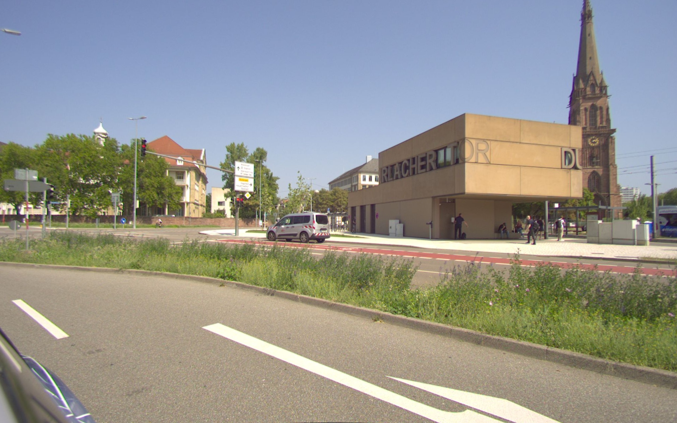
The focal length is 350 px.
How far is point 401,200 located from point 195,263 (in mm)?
21951

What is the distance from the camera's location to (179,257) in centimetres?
907

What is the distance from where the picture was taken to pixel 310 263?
28.0 ft

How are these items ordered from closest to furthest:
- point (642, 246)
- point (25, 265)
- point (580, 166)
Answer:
point (25, 265), point (642, 246), point (580, 166)

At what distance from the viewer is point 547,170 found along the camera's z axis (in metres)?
22.5

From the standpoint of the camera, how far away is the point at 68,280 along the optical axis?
8533 millimetres

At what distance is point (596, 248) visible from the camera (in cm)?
1925

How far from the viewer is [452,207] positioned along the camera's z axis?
2461 cm

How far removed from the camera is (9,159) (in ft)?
231

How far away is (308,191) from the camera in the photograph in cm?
3327

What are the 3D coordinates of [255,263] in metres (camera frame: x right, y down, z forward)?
(-1.88, 1.25, 8.50)

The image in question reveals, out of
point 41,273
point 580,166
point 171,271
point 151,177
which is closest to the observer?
point 171,271

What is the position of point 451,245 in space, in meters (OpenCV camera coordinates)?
(6.93, 2.02, 20.63)

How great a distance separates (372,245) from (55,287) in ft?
51.1

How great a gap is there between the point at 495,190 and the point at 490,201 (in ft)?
14.9

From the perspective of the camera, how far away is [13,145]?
255ft

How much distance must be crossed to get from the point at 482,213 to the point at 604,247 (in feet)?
24.1

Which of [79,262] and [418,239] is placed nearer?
[79,262]

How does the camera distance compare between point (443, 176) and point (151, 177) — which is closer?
point (443, 176)

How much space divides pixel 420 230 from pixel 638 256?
12.5 meters

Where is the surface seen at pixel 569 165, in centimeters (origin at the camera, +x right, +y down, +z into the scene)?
(1555, -286, 2313)

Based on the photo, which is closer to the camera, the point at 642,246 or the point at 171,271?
the point at 171,271

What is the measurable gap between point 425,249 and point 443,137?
26.7 feet
